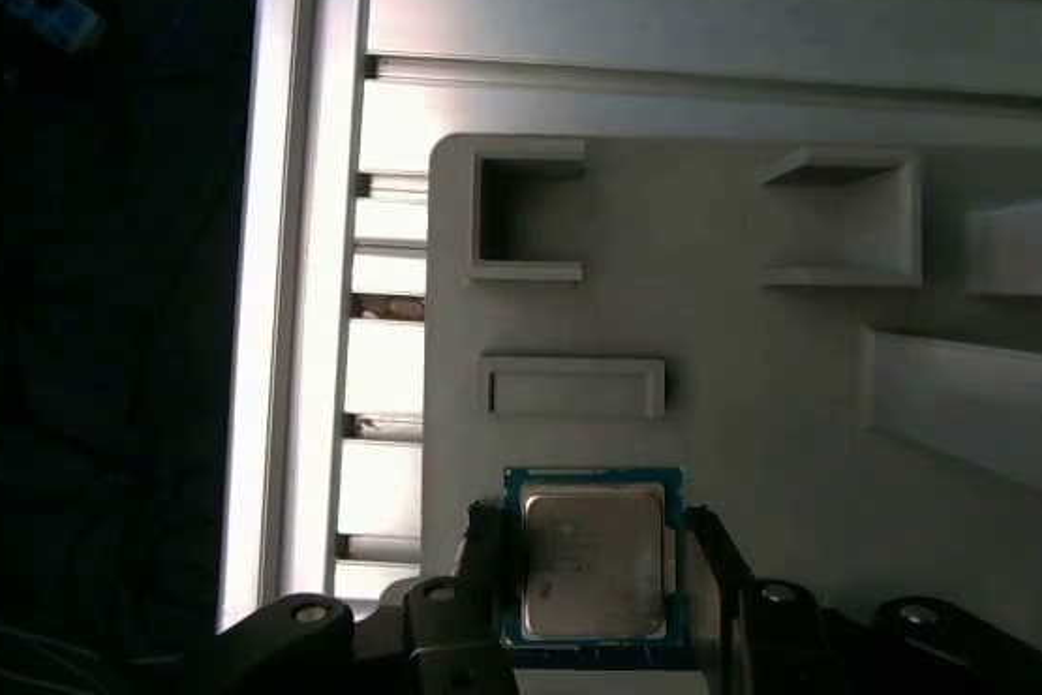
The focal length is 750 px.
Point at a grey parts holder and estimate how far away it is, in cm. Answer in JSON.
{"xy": [851, 198], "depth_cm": 23.5}
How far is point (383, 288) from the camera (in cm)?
24.7
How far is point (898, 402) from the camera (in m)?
0.222
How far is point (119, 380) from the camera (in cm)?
105.9
